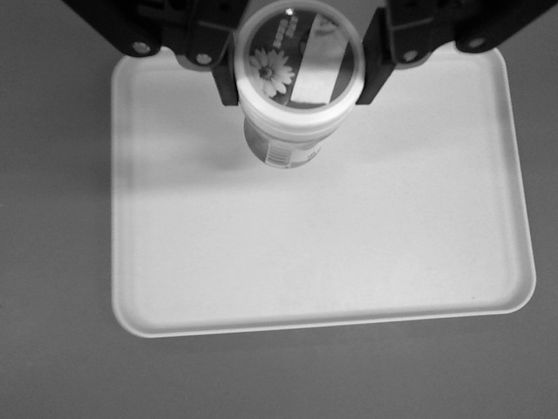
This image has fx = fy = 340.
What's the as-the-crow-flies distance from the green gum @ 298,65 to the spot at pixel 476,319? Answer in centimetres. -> 30.3 centimeters
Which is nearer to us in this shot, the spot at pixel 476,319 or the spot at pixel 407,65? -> the spot at pixel 407,65
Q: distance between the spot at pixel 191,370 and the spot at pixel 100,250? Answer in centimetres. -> 13.8 centimeters
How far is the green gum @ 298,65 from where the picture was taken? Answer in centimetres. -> 13.3 centimeters
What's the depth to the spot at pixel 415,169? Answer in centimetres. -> 32.6 centimeters
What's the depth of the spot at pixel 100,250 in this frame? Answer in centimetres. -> 30.9 centimeters
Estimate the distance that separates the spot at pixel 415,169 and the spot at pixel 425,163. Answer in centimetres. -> 1.2 centimeters
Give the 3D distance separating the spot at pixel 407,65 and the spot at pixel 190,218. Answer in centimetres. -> 24.4 centimeters
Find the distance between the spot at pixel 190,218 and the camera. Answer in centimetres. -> 31.4 centimeters
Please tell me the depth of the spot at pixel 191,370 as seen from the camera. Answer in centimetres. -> 30.0 centimeters
